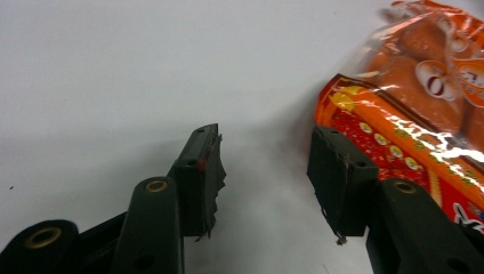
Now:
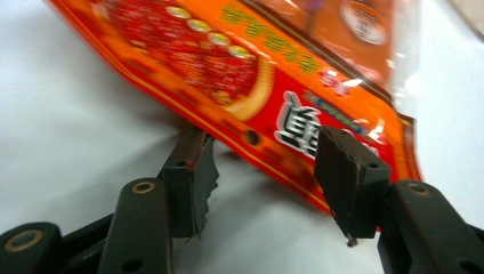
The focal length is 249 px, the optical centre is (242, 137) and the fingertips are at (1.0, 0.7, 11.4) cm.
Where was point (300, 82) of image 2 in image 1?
[462, 194]
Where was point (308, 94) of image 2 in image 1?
[470, 205]
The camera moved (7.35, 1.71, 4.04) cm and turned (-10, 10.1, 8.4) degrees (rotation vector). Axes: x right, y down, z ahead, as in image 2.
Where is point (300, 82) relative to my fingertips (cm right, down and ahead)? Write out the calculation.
Match in image 1: (462, 194)
Lens distortion: small
Without the rotation = (462, 194) rotated by (10, -10.1, -8.4) degrees = (394, 120)
Disparity in x = 394 - 300 = 94 px
Pixels from centre = 394 - 242 = 152 px
Depth = (focal length * move right - pixels from centre * move ahead) / disparity = (249 * 7.35 - 152 * 4.04) / 94 = (1830.15 - 614.08) / 94 = 1216.07 / 94 = 12.9 cm
Right of the camera = (x - centre x) * depth / focal length = (300 - 242) * 12.9 / 249 = 3.0 cm
Down from the camera = (y - centre y) * depth / focal length = (82 - 137) * 12.9 / 249 = -2.8 cm
Offset = (right, down, depth) - fingertips = (3.0, -2.8, 12.9) - (1.0, 0.7, 11.4) = (2.0, -3.5, 1.5) cm
Between the fingers? no
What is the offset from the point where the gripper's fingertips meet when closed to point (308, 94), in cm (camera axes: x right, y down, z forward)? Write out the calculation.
Match in image 1: (470, 205)
Lens distortion: small
Without the rotation = (470, 205) rotated by (10, -10.1, -8.4) degrees = (400, 129)
Disparity in x = 400 - 308 = 92 px
Pixels from centre = 400 - 242 = 158 px
Depth = (focal length * move right - pixels from centre * move ahead) / disparity = (249 * 7.35 - 158 * 4.04) / 92 = (1830.15 - 638.32) / 92 = 1191.83 / 92 = 13.0 cm
Right of the camera = (x - centre x) * depth / focal length = (308 - 242) * 13.0 / 249 = 3.4 cm
Down from the camera = (y - centre y) * depth / focal length = (94 - 137) * 13.0 / 249 = -2.2 cm
Offset = (right, down, depth) - fingertips = (3.4, -2.2, 13.0) - (1.0, 0.7, 11.4) = (2.4, -2.9, 1.6) cm
Between the fingers? no
